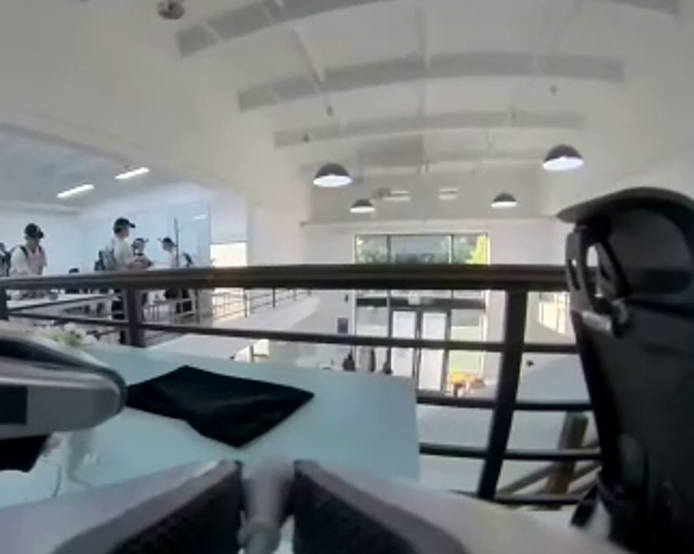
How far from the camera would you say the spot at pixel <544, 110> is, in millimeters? 4619 mm
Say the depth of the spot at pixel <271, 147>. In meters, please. 5.501 m
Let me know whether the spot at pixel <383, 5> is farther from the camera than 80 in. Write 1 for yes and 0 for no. 1
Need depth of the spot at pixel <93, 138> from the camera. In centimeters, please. 256.1 cm
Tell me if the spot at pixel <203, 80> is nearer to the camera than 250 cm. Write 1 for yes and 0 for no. 0
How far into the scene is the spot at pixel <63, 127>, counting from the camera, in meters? 2.221 m
